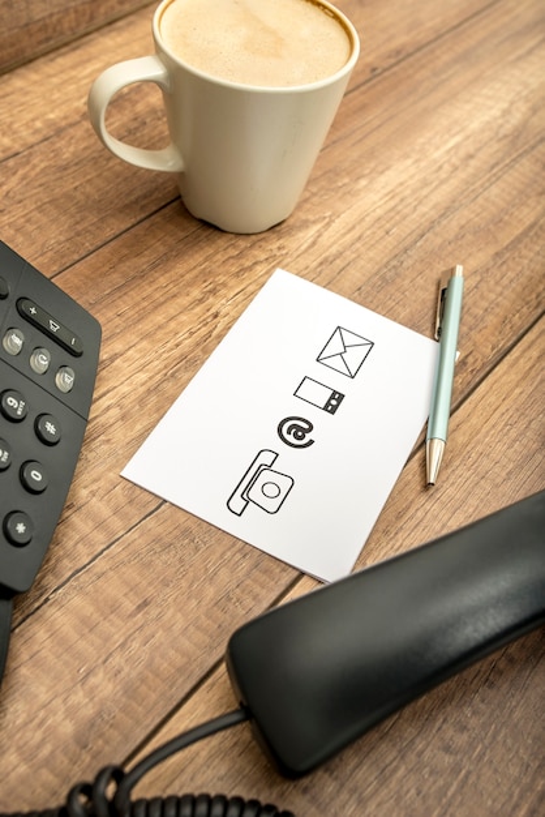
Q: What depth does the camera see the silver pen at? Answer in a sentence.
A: Relative to the camera, the silver pen sits at a depth of 59.3 cm.
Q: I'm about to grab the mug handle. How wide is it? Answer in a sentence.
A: The mug handle measures 4.0 cm across.
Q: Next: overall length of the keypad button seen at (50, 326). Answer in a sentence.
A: The longest side of the keypad button seen at (50, 326) is approximately 3.7 cm.
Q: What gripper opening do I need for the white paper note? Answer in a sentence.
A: The white paper note is approximately 10.5 cm in width.
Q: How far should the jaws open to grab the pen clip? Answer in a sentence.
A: The true width of the pen clip is 0.3 cm.
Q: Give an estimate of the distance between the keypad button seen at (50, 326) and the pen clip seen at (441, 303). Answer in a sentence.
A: The distance from the keypad button seen at (50, 326) to the pen clip seen at (441, 303) is 20.3 cm.
